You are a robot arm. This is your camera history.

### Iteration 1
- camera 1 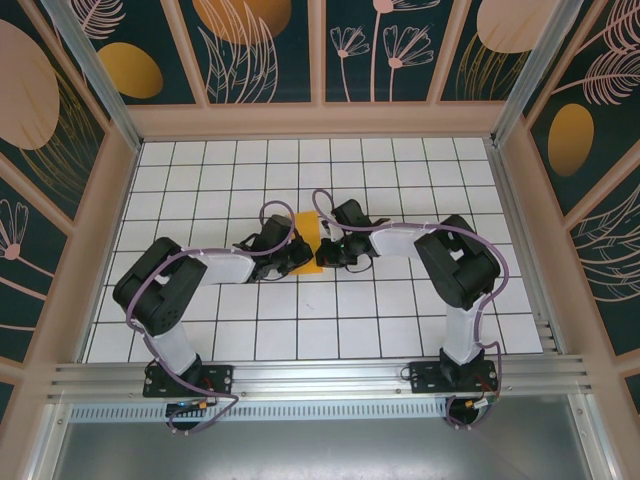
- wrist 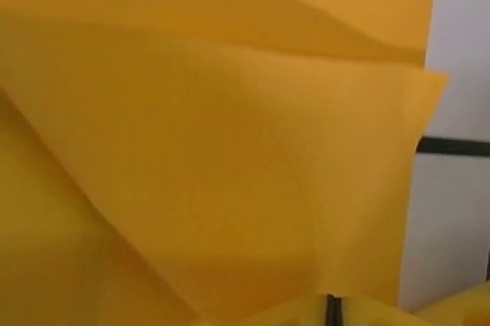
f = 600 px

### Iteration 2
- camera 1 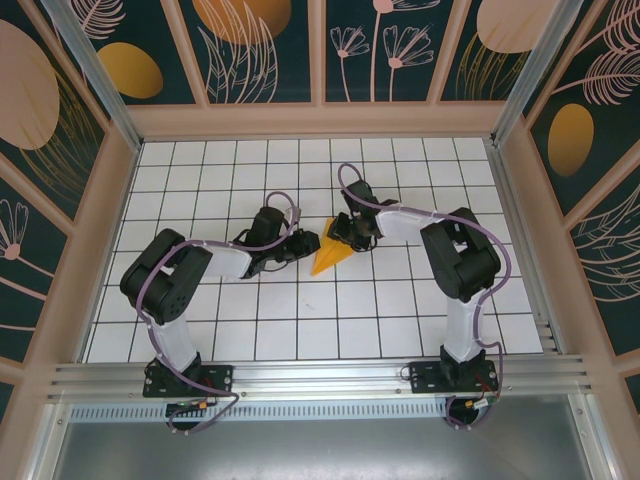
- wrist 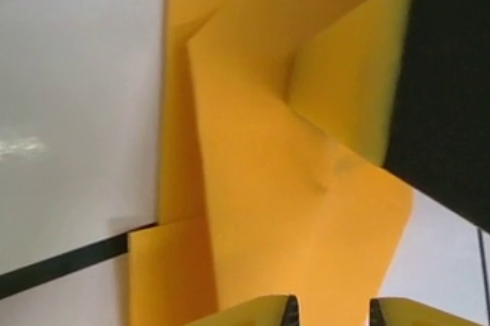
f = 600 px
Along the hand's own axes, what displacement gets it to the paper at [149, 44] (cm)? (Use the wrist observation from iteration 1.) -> Left 2.7 centimetres / up 4.2 centimetres / forward 1.2 centimetres.
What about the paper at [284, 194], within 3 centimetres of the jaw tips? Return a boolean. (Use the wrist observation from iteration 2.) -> False
